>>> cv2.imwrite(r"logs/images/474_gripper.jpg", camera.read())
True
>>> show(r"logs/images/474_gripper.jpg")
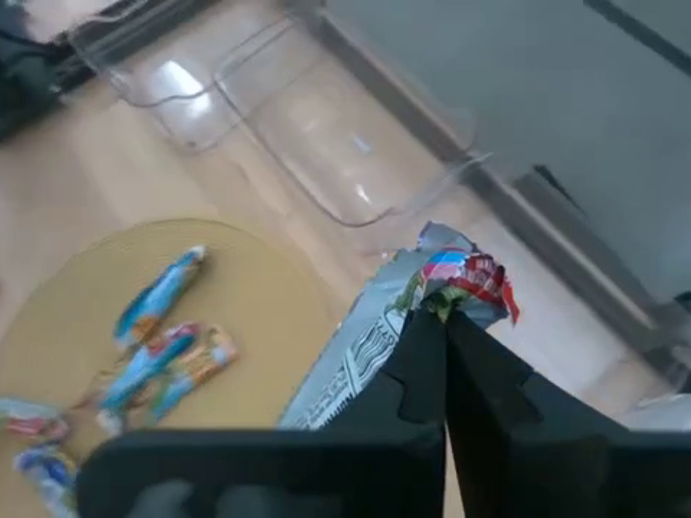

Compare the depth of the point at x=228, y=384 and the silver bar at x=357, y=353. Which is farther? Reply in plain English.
Probably the point at x=228, y=384.
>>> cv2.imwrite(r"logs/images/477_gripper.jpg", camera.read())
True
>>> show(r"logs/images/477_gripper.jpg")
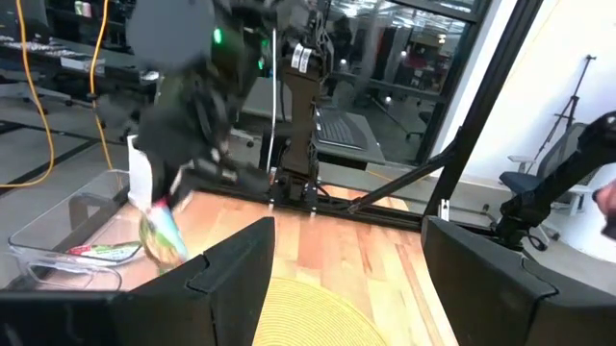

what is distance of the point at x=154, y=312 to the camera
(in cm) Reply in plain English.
Approximately 4.3 centimetres.
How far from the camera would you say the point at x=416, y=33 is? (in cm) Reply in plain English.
The depth is 351.7 centimetres.
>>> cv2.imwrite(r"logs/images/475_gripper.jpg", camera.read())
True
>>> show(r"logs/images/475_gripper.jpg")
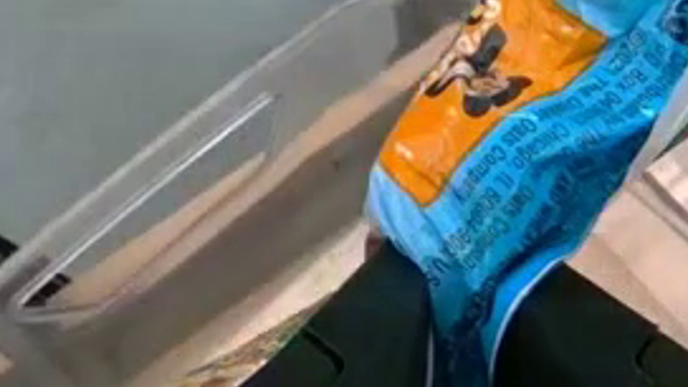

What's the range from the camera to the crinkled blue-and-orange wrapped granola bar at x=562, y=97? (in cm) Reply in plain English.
Approximately 9.1 centimetres.
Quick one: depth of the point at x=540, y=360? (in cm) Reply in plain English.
Around 7.2 centimetres.
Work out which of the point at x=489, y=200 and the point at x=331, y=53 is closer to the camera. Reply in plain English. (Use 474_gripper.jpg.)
The point at x=489, y=200, by the look of it.
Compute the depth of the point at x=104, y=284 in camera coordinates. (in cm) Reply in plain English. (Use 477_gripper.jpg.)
The depth is 48.9 centimetres.
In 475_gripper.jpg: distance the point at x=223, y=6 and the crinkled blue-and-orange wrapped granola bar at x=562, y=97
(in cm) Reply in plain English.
approx 132.5 centimetres
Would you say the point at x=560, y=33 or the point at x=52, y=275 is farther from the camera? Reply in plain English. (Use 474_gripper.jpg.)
The point at x=560, y=33 is deeper.
